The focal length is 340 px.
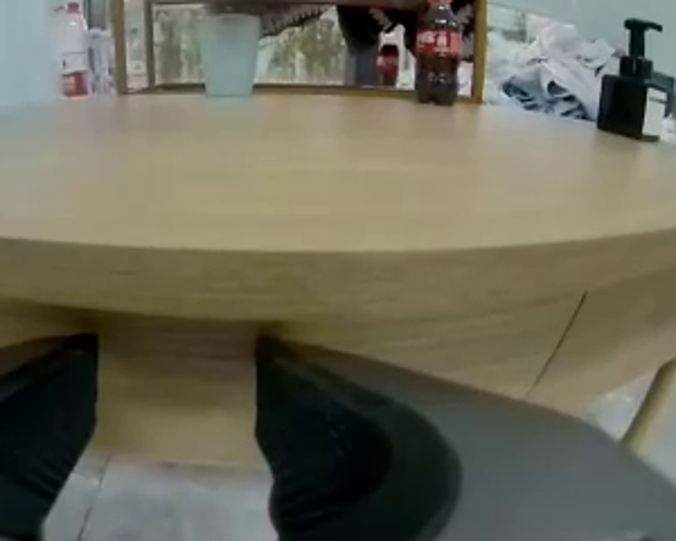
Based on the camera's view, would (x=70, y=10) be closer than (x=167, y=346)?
No

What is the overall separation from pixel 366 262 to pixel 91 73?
39.23 inches

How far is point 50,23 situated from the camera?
1.657 feet

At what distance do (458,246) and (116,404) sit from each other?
0.360ft

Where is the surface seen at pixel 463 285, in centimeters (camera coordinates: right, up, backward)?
(2.9, -0.4, -8.6)

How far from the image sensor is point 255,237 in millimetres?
75

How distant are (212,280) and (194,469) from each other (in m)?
0.47

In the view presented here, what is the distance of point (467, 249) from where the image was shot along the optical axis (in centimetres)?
8.9

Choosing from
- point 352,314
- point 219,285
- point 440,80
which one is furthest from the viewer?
point 440,80

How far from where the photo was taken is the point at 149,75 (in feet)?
2.00

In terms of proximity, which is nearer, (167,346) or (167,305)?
(167,305)

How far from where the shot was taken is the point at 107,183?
0.07 m

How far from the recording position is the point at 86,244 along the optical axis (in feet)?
0.17

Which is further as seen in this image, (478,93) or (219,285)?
(478,93)

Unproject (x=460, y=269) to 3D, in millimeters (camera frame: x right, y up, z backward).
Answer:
(28, 0, -86)

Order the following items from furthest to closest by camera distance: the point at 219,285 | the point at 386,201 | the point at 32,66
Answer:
the point at 32,66
the point at 386,201
the point at 219,285

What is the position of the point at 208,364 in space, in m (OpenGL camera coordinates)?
(-0.036, -0.029, -0.099)

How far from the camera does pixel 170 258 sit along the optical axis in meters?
0.06

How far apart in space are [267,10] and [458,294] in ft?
2.73

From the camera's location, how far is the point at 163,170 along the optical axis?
85 millimetres

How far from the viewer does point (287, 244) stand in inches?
2.69

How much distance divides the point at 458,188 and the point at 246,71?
0.34m

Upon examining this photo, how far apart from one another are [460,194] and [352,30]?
2.802ft
